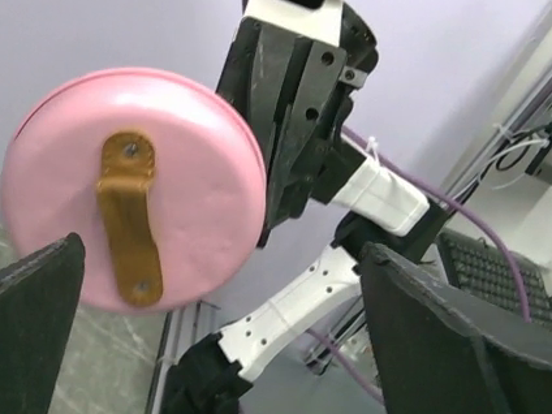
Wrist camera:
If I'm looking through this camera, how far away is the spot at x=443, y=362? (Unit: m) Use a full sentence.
The camera sees the spot at x=443, y=362 at a depth of 0.09 metres.
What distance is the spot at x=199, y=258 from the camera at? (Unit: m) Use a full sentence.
The spot at x=199, y=258 lies at roughly 0.21 metres from the camera.
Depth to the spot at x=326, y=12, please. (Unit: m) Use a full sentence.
Looking through the camera, the spot at x=326, y=12 is about 0.29 metres away.
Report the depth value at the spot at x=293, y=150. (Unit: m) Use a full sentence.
Seen from the camera, the spot at x=293, y=150 lies at a depth of 0.25 metres.
